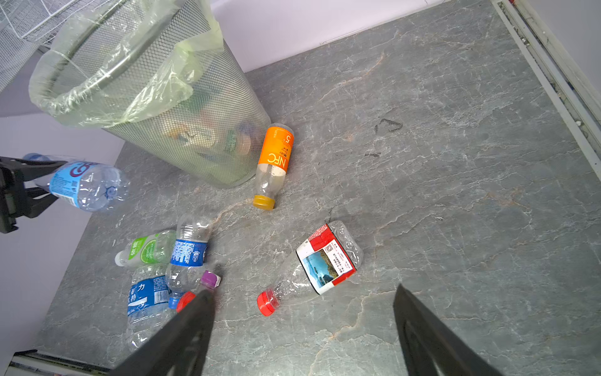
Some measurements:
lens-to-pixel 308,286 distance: 335 mm
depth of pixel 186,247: 389 mm
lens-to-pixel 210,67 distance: 304 mm
